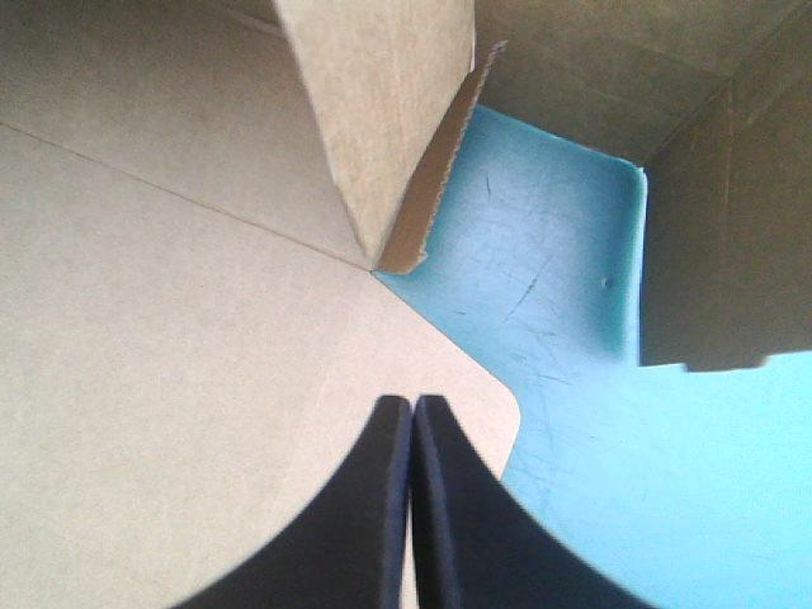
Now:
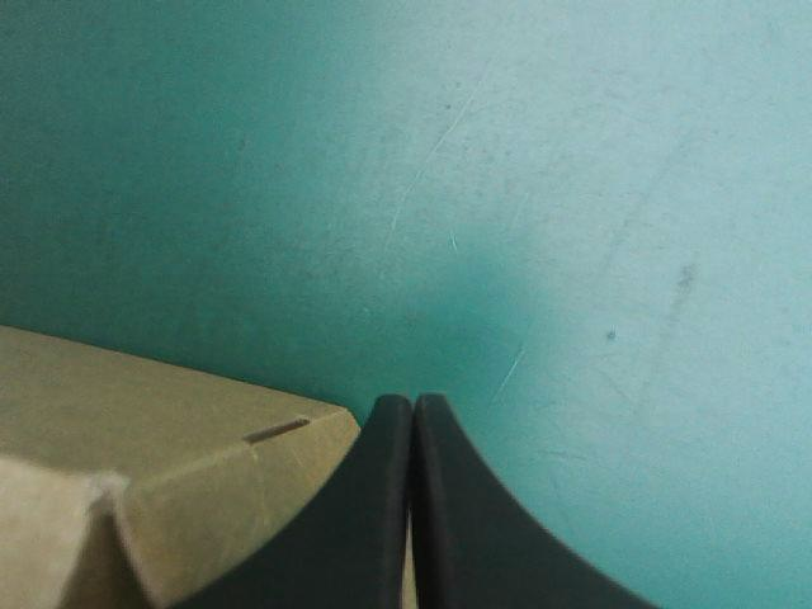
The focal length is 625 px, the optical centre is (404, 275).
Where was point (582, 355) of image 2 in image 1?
[584, 297]
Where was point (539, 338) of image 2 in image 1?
[550, 277]
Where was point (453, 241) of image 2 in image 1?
[489, 188]
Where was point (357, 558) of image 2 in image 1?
on the gripper
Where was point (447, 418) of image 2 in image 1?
on the gripper
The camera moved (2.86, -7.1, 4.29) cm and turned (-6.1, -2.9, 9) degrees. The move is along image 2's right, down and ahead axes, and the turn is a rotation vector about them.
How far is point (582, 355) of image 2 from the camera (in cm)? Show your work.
In image 1: (584, 297)
Lens distortion: small
Without the rotation = (584, 297) rotated by (6.1, 2.9, -9) degrees = (616, 199)
Disparity in y = 199 − 355 = -156 px
Pixels from centre = 199 − 275 = -76 px
Depth = (focal length × move down − pixels from centre × move ahead) / disparity = (625 × (-7.1) − (-76) × 4.29) / (-156) = (-4437.5 − (-326.04)) / (-156) = -4111.46 / (-156) = 26.4 cm
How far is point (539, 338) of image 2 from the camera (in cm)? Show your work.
In image 1: (550, 277)
Lens distortion: small
Without the rotation = (550, 277) rotated by (6.1, 2.9, -9) degrees = (578, 184)
Disparity in y = 184 − 338 = -154 px
Pixels from centre = 184 − 275 = -91 px
Depth = (focal length × move down − pixels from centre × move ahead) / disparity = (625 × (-7.1) − (-91) × 4.29) / (-154) = (-4437.5 − (-390.39)) / (-154) = -4047.11 / (-154) = 26.3 cm
